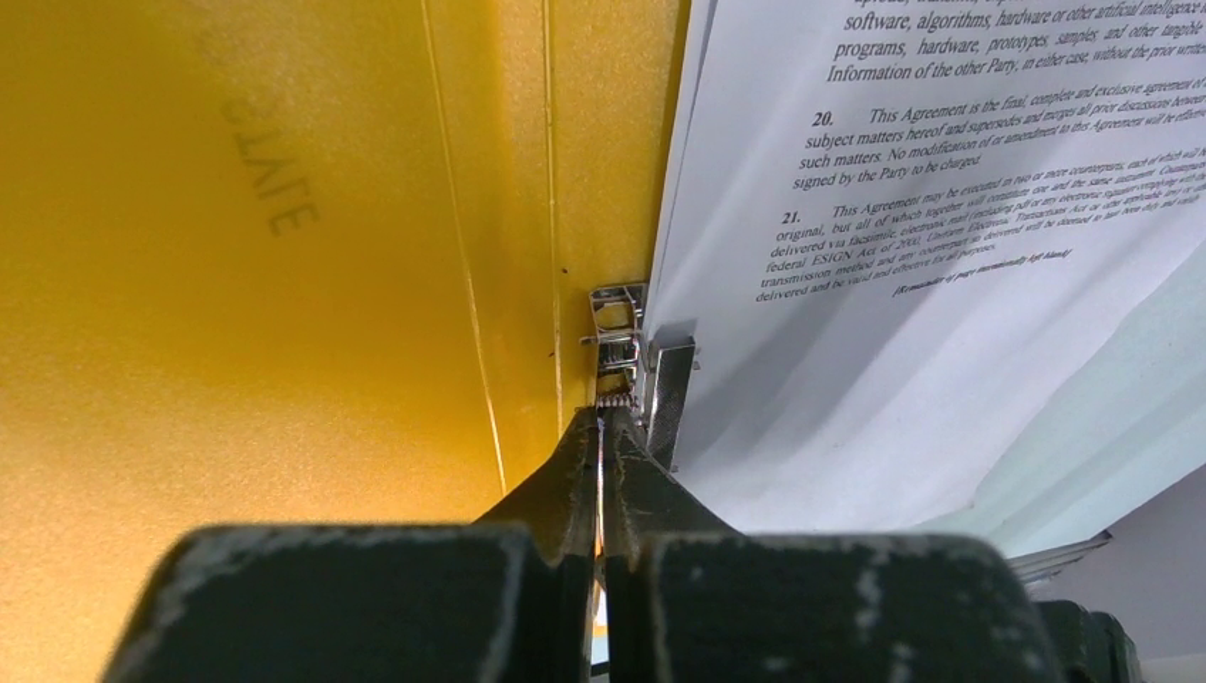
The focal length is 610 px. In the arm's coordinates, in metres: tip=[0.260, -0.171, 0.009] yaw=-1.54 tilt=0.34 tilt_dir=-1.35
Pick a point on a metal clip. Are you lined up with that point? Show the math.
Metal clip: pixel (633, 347)
Going straight down, the gripper lands at: (593, 403)
Error right in the image ≈ 0.010 m
Error up in the image ≈ 0.018 m
Image right, in the arm's axes = (cos(yaw), sin(yaw)) = (cos(-1.54), sin(-1.54)) = (0.031, -1.000)
Image up, in the arm's axes = (-sin(yaw), cos(yaw)) = (1.000, 0.031)
Move = error right × image right + error up × image up = 0.010 × (0.031, -1.000) + 0.018 × (1.000, 0.031) = (0.018, -0.009) m
New position = tip + move = (0.260, -0.171) + (0.018, -0.009) = (0.278, -0.180) m
Length of the move = √(0.018² + (-0.009)²) = 0.02012 m
Lined up (within 0.02 m)? 0.02012 ≥ 0.02, so no
